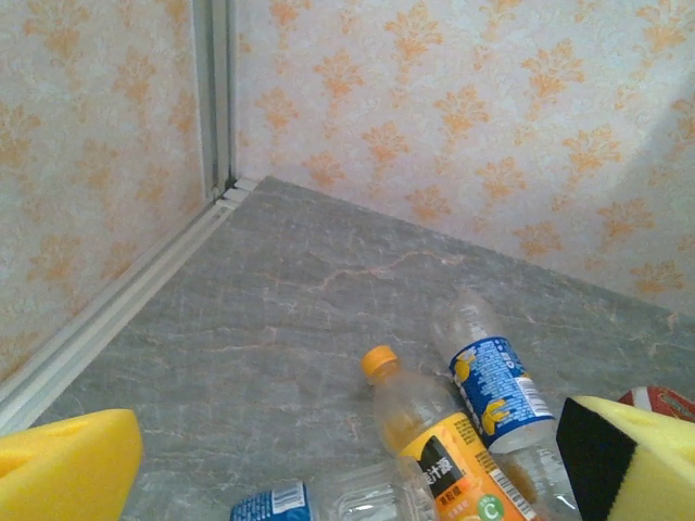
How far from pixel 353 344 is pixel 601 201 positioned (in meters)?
0.322

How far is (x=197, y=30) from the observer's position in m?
0.462

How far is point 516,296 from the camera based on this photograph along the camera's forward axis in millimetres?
499

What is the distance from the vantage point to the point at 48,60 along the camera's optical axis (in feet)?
1.041

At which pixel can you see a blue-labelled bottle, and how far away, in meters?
[494, 385], 0.339 meters

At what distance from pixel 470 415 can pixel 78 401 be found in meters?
0.320

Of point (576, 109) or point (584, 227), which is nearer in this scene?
point (576, 109)

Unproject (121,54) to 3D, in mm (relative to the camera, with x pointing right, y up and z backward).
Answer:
(-199, 186, -380)

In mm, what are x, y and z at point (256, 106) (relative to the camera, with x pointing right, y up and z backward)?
(-108, 196, -540)

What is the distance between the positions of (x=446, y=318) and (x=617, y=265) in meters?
0.269

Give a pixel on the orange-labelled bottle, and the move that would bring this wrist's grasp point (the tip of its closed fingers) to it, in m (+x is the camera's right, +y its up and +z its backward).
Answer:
[451, 450], offset (0.073, -0.094, -0.194)

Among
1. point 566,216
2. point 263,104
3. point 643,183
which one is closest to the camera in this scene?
point 643,183

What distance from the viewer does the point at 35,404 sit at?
0.330 metres

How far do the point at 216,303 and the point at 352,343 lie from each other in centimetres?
13.9

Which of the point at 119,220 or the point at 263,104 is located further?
the point at 263,104

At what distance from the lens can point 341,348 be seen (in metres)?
0.407

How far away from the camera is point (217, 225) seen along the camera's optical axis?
508mm

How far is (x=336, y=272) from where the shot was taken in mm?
479

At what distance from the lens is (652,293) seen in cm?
52.1
